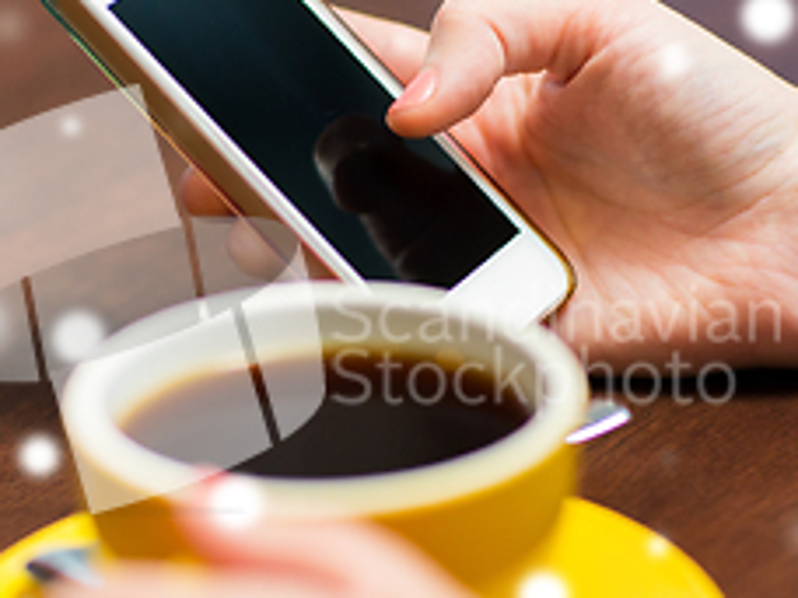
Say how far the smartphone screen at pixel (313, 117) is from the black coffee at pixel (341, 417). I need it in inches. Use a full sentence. Measured in 3D, the distance from the smartphone screen at pixel (313, 117) to the black coffee at pixel (341, 417) is 4.9 inches.
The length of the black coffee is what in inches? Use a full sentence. The actual length of the black coffee is close to 2.6 inches.
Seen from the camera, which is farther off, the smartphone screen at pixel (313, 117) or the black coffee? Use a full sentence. In this photo, of the smartphone screen at pixel (313, 117) and the black coffee, the more distant one is the smartphone screen.
